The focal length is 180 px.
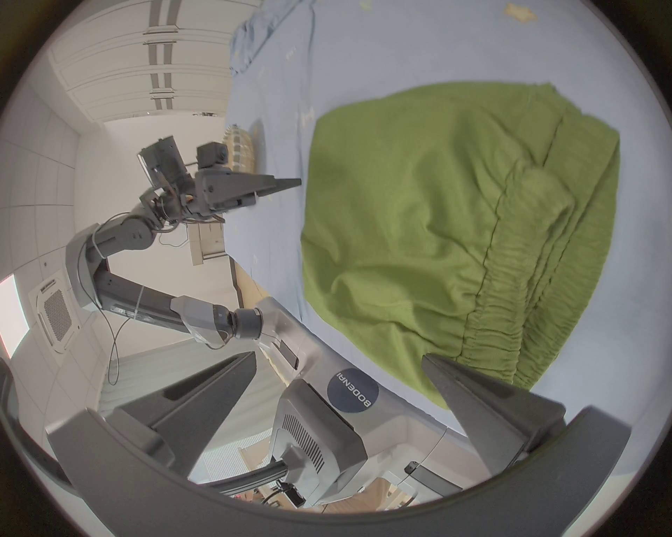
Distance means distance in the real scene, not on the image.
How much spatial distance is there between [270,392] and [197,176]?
2.73 m

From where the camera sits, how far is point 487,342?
0.11 metres

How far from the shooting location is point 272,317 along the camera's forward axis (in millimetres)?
446

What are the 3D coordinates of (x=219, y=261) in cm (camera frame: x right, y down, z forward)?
(-209.2, -14.2, 294.9)

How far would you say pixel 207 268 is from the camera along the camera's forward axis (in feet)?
9.30

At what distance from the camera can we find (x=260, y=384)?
7.089ft

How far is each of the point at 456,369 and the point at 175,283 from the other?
3792 mm

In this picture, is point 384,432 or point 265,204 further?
point 265,204

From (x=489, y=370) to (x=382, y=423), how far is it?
16.0cm

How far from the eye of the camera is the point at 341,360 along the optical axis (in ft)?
0.95

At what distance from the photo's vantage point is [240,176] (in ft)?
0.51

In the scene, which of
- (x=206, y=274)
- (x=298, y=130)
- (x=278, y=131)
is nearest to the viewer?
(x=298, y=130)

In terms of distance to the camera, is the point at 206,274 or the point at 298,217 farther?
the point at 206,274

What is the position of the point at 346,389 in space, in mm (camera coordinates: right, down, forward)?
(18, 185, 247)

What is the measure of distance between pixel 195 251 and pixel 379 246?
329.8 centimetres

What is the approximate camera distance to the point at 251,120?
447 millimetres

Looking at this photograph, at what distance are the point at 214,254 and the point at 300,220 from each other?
3.31m

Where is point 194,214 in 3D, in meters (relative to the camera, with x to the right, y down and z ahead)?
(-0.189, -0.074, 0.199)

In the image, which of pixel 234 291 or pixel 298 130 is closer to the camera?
pixel 298 130

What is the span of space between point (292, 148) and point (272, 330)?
0.42 metres

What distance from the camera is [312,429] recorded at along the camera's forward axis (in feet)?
0.66

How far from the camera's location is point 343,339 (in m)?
0.27

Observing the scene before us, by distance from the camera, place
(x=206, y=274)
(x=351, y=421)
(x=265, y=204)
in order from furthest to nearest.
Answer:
(x=206, y=274) → (x=265, y=204) → (x=351, y=421)
